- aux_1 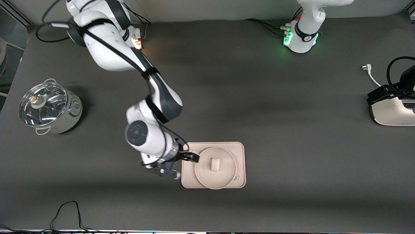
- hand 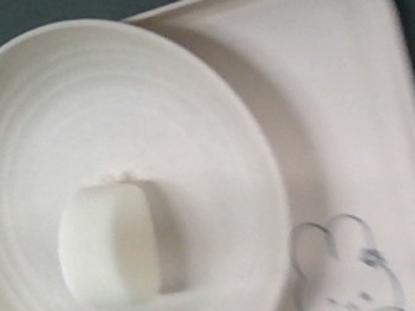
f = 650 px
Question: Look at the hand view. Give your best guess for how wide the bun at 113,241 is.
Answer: 0.049 meters

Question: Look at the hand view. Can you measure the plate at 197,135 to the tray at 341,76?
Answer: 0.080 meters

